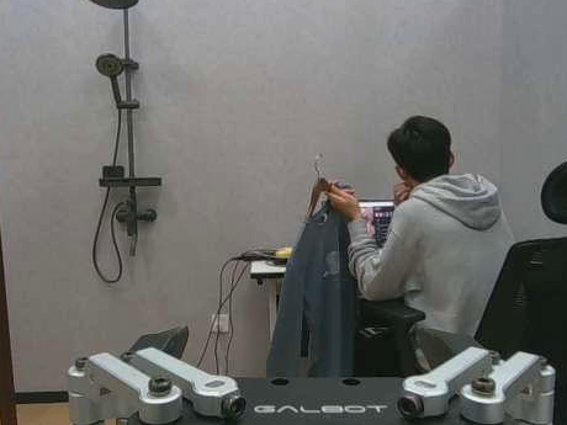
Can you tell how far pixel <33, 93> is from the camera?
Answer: 7.6 feet
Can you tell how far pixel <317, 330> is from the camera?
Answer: 5.0 feet
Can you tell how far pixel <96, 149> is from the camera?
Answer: 7.7 feet
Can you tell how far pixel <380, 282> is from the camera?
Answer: 4.8 feet
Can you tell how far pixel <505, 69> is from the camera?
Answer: 7.6 feet
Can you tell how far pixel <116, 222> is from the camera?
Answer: 7.7 feet
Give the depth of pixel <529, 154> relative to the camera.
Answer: 7.0 feet
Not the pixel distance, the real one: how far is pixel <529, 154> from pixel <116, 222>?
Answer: 6.4 feet
